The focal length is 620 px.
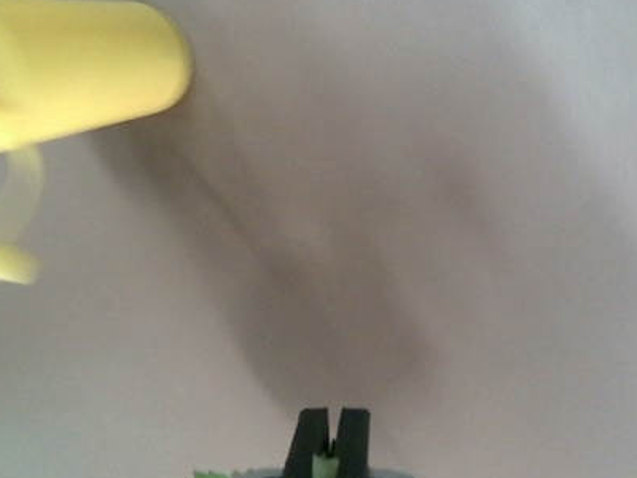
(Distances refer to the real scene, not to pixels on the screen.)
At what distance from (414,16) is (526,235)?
0.448 feet

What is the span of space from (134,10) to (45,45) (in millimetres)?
101

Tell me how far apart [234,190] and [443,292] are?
0.467 feet

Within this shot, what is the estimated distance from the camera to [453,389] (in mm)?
384

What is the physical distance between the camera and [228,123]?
0.376 metres

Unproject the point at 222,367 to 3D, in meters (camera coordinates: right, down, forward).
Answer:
(-0.064, 0.087, 0.428)

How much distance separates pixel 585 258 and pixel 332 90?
0.173m

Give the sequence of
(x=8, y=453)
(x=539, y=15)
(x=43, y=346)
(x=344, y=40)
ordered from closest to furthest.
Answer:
(x=539, y=15) < (x=344, y=40) < (x=43, y=346) < (x=8, y=453)

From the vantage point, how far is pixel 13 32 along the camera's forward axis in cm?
23.9

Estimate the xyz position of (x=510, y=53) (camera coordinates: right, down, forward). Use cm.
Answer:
(10.2, -9.9, 31.8)

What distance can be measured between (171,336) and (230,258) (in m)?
0.076

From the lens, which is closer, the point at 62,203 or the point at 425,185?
the point at 425,185

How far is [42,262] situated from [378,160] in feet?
0.819

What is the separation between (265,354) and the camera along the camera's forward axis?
0.415 meters

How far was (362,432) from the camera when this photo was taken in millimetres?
143

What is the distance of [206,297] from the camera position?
41.5cm

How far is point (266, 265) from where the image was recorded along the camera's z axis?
0.396m

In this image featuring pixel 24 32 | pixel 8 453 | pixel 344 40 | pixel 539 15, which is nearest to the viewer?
pixel 24 32

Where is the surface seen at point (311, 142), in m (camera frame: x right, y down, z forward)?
(-0.004, -0.057, 0.364)

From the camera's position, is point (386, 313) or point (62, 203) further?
point (62, 203)

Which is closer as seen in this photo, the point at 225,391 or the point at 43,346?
the point at 225,391

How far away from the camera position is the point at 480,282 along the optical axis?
0.359m

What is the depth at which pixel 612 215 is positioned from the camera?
32.6 centimetres
